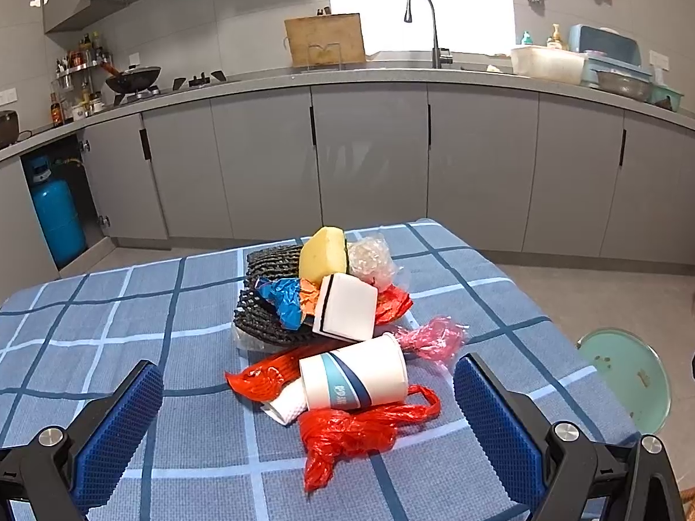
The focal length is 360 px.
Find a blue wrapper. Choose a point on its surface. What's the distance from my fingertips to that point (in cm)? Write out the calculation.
Where the fingertips would meet: at (304, 353), depth ≈ 13.1 cm
Blue wrapper: at (281, 293), depth ≈ 33.0 cm
Forward = object depth - fingertip depth = 33.0 - 13.1 = 19.9 cm
Right of the fingertips ≈ -2.2 cm
Down from the fingertips ≈ -0.3 cm
Total distance = √(forward² + right² + down²) = √(19.9² + (-2.2)² + (-0.3)²) = 20.0 cm
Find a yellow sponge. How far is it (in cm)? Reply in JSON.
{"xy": [323, 257], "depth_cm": 36.8}
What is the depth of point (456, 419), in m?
0.296
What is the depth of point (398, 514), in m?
0.224
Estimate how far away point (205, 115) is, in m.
1.377
